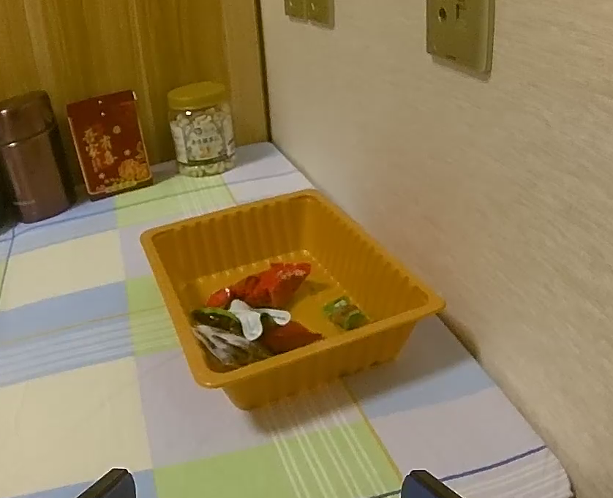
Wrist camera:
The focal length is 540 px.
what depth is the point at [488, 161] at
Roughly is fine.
Its depth is about 42 cm.
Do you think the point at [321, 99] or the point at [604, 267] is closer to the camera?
I'd say the point at [604, 267].
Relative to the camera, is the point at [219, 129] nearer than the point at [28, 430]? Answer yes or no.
No
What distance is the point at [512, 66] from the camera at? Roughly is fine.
Depth: 36 cm.
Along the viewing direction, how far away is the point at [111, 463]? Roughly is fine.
About 39 cm from the camera.
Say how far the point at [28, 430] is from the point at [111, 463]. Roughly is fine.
Around 10 cm, point to point.
